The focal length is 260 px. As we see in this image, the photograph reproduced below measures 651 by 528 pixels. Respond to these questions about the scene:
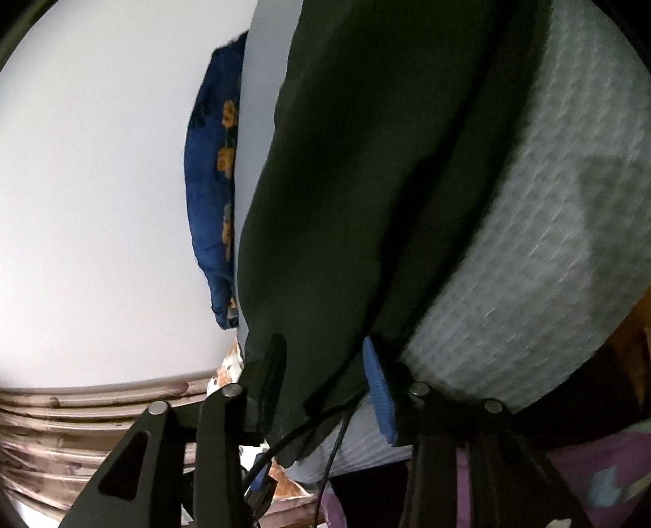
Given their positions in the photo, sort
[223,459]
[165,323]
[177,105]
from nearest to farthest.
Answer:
[223,459], [177,105], [165,323]

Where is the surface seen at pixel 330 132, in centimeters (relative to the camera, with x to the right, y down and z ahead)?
(0.3, -6.1, 10.8)

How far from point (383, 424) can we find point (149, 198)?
699 mm

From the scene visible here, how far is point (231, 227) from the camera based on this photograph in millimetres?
586

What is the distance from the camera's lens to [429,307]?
0.293 ft

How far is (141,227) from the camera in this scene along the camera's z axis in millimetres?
567

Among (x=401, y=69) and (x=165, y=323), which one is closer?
(x=401, y=69)

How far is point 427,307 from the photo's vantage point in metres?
0.090

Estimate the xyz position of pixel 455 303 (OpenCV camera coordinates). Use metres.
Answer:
(0.045, 0.013, 0.079)

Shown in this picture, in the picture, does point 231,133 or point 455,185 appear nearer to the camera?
point 455,185

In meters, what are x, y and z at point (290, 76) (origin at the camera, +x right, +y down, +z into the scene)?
(-0.025, -0.135, 0.146)

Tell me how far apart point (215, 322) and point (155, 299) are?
277 mm

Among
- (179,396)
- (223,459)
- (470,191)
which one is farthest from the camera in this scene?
(179,396)

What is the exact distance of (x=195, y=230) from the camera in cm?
56.7

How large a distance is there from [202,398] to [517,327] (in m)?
1.360

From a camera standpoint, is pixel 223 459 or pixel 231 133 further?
pixel 231 133

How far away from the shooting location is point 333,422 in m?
0.178

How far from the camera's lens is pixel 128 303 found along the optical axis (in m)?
0.691

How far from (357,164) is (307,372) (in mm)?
155

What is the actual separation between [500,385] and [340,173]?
10.9 cm

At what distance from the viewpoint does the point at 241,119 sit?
403 mm

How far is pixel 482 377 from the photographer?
6.8cm
